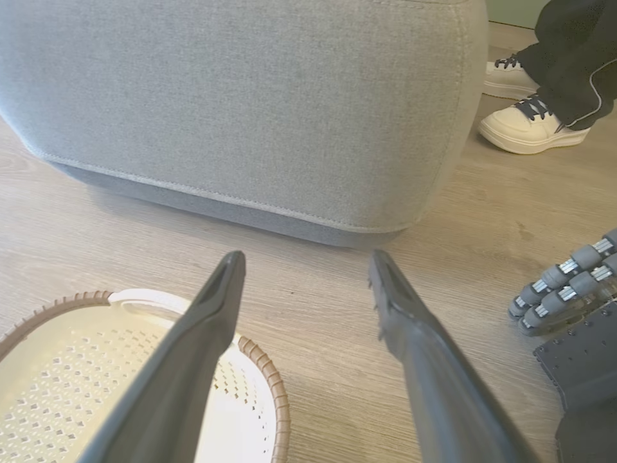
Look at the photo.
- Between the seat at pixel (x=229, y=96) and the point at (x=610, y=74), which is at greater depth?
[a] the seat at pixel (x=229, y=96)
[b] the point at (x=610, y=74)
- [b] the point at (x=610, y=74)
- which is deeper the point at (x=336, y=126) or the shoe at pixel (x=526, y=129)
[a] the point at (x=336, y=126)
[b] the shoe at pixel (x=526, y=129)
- [b] the shoe at pixel (x=526, y=129)
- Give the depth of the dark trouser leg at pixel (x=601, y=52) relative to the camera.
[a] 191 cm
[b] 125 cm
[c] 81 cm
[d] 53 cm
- [d] 53 cm
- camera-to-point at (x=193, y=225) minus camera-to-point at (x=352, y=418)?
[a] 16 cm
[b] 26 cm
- [a] 16 cm
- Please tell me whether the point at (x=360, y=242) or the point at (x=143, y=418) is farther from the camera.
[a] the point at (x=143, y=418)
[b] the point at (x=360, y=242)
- [b] the point at (x=360, y=242)
